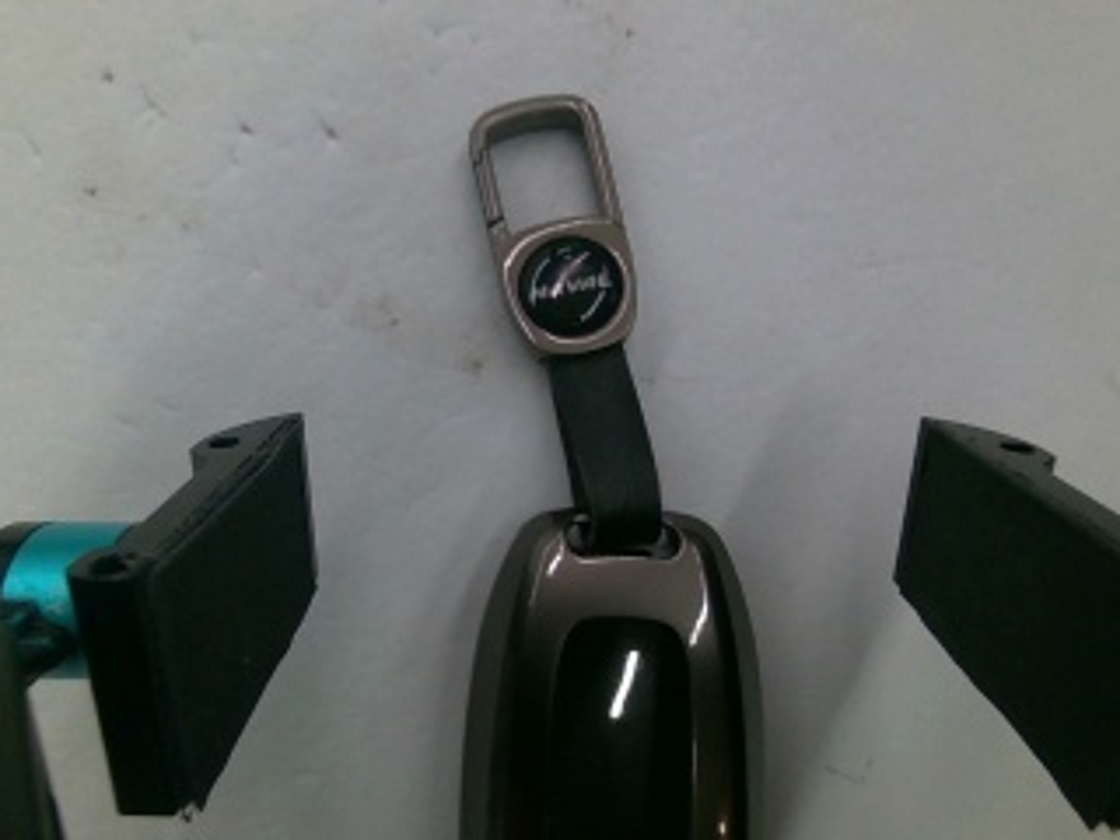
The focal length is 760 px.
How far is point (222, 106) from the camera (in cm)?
12.7
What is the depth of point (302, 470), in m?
0.096
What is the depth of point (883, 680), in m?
0.119
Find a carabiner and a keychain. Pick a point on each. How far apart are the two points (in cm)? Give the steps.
Carabiner: pixel (565, 264), depth ≈ 11.7 cm
Keychain: pixel (610, 726), depth ≈ 8.7 cm
Gap across the image ≈ 5.9 cm
Depth gap = 11.7 - 8.7 = 3.0 cm
Distance = √(gap across the image² + depth gap²) = √(5.9² + 3.0²) = 6.6 cm
